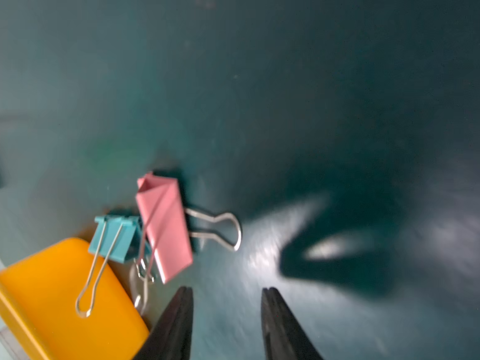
Suppose the pink clip at pixel (159,194) gets flicked horizontally so it crosses the whole picture before leaving. Does it go right or left?

Right.

With image rows numbered from the top starting at zero, is the row number of the pink clip at pixel (159,194) smaller than that of the teal clip at pixel (124,251)?

Yes.

